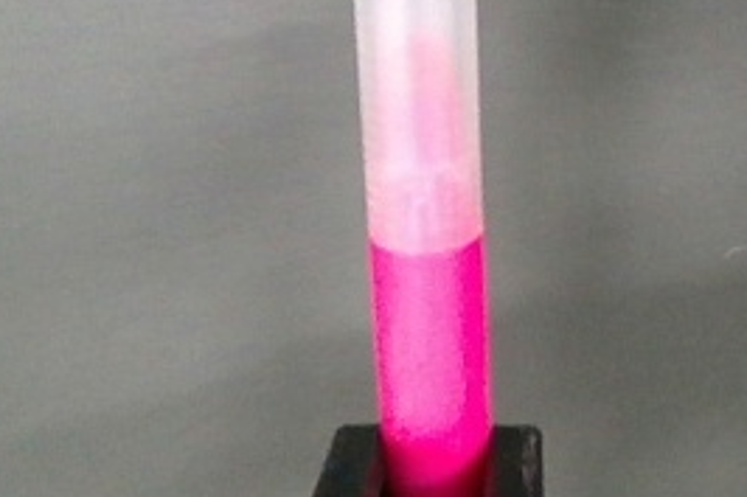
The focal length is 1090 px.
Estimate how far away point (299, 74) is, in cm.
19.6
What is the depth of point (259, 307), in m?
0.210
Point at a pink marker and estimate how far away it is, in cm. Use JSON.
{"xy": [417, 9], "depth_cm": 13.6}
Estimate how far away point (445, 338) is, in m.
0.145
